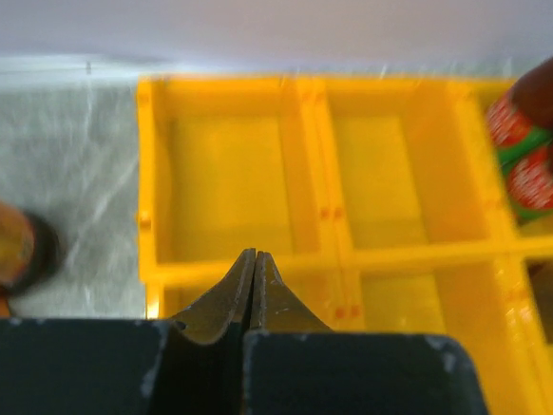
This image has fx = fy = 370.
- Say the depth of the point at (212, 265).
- about 22.2 cm
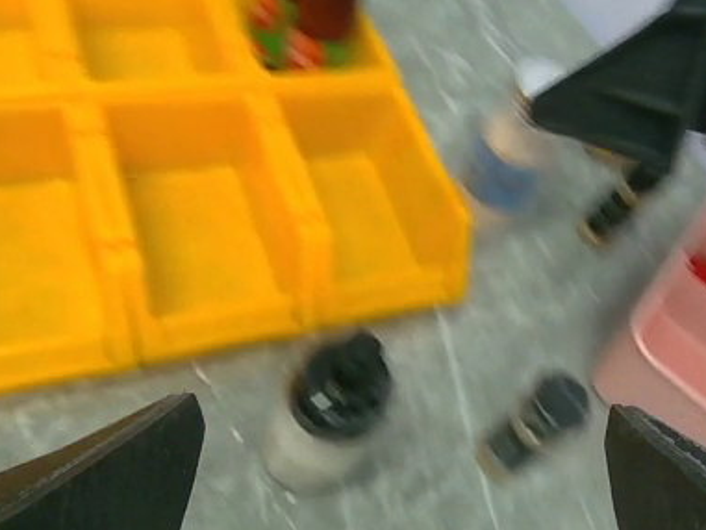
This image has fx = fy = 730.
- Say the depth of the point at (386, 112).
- about 60.3 cm
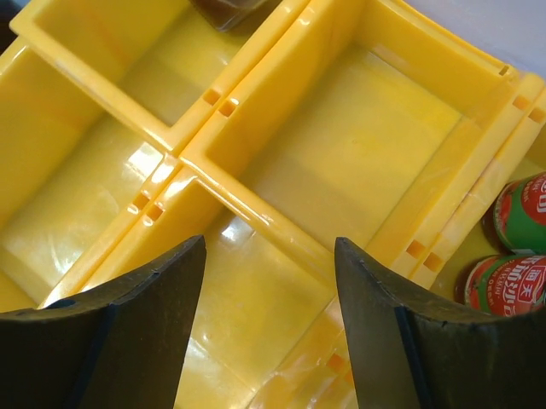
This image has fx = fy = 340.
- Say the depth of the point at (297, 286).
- about 22.5 cm
